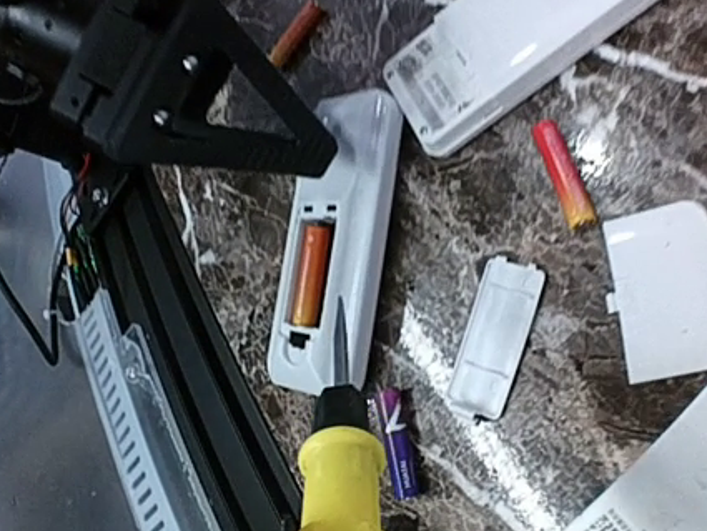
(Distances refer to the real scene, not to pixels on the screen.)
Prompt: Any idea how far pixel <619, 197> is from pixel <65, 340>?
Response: 39 centimeters

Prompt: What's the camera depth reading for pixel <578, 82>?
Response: 20 centimeters

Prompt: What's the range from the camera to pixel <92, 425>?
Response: 35 centimeters

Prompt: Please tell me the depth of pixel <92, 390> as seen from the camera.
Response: 36 centimeters

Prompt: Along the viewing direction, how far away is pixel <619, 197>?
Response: 19 centimeters

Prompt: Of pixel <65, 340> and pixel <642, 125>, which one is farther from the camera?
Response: pixel <65, 340>

